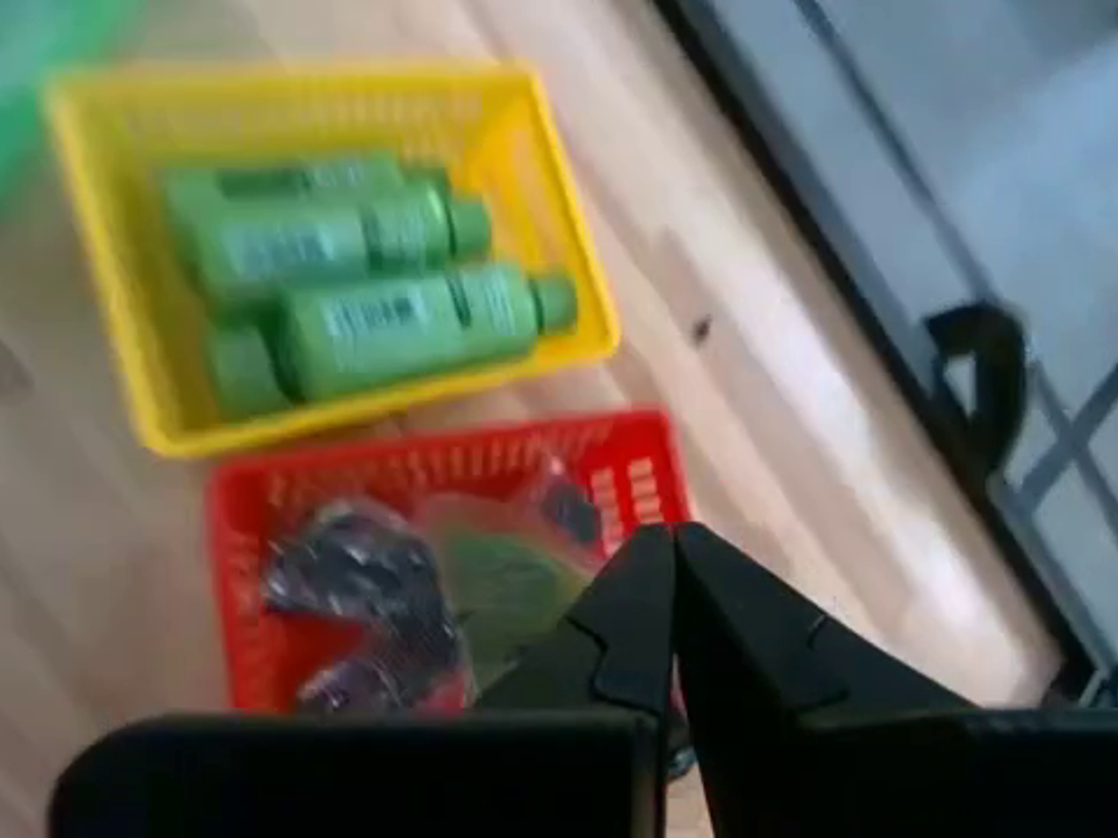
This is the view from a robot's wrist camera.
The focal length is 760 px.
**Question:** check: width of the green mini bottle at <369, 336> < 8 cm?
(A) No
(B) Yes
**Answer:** B

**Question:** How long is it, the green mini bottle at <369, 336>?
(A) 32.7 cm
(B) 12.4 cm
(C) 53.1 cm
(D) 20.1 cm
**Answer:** B

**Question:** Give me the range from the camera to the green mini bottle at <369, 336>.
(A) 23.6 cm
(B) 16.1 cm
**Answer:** A

